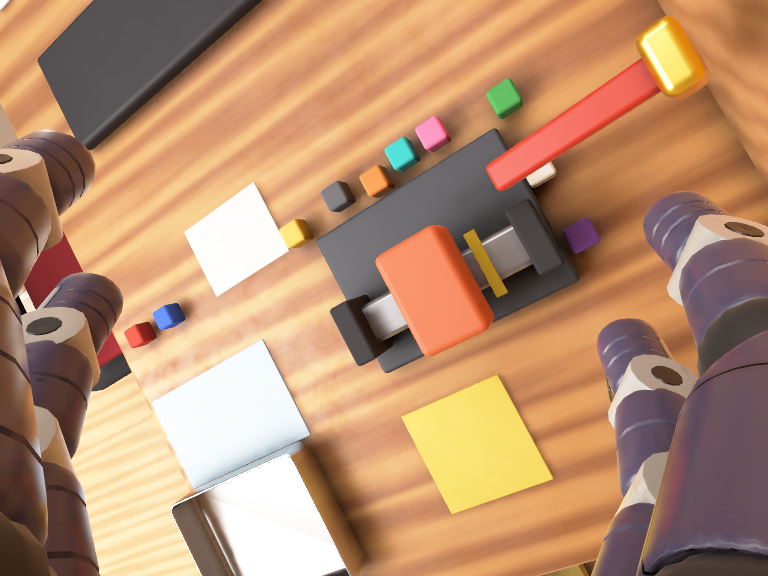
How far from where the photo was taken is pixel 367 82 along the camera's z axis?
0.564 meters

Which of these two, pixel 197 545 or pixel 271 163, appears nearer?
pixel 271 163

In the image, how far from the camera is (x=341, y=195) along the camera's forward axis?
560 mm

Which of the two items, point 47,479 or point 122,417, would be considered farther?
point 122,417

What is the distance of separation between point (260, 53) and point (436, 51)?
22.2 cm

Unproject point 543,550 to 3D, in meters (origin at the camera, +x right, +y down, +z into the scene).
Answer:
(0.181, 0.298, 0.557)

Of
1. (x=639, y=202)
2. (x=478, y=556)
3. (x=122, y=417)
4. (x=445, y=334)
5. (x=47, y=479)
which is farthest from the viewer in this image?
(x=122, y=417)

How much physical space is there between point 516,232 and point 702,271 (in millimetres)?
315

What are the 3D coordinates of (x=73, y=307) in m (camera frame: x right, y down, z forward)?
(-0.117, 0.007, 0.185)

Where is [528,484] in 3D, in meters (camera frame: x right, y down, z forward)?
(0.162, 0.221, 0.551)

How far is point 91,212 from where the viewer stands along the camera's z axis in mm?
720

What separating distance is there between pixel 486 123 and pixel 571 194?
11.7cm

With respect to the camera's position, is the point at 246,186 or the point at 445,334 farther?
the point at 246,186

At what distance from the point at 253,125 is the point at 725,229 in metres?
0.571

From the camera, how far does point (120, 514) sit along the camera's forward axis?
1841 mm

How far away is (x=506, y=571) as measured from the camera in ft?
1.881

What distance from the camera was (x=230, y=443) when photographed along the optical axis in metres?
0.679

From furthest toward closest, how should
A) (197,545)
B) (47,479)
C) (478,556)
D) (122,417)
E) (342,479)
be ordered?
1. (122,417)
2. (197,545)
3. (342,479)
4. (478,556)
5. (47,479)

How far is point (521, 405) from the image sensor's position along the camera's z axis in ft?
1.795

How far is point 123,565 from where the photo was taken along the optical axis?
186.5cm

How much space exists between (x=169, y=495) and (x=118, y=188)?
1.427 meters

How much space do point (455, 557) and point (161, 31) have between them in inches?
29.38

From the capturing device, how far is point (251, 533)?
0.684m
